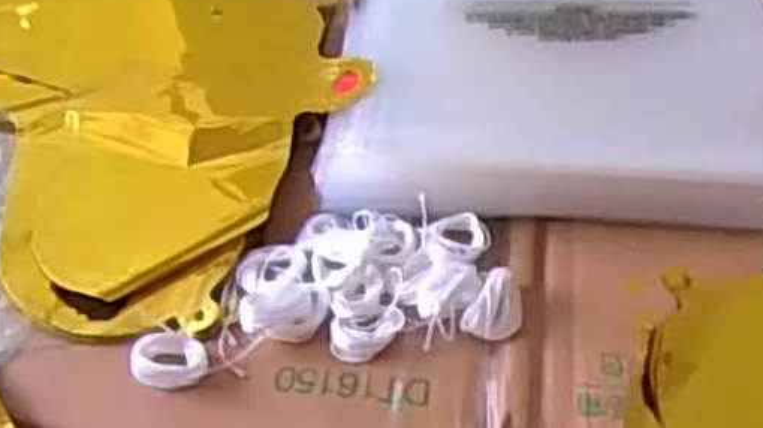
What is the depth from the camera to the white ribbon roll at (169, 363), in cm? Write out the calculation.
Edge pixels: (129, 359), (208, 359)
Physical size across the view ≈ 3.3 cm
Apparent size = 208 - 129 = 79 px
Focal length ≈ 1080 px
Depth = focal length * physical size / apparent size = 1080 * 3.3 / 79 = 45.1 cm
